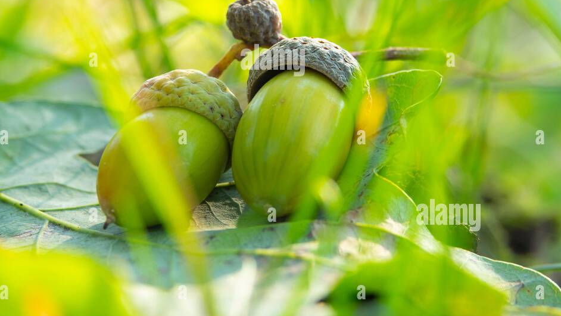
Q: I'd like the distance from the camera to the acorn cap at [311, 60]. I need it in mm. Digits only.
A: 132
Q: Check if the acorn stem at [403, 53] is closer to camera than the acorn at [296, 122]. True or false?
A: False
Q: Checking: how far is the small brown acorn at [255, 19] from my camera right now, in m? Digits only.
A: 0.142
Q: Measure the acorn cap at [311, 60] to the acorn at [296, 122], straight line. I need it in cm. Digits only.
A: 1.1
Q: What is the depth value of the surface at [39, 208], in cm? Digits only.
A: 13.9
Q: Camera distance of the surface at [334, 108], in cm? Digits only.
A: 12.9
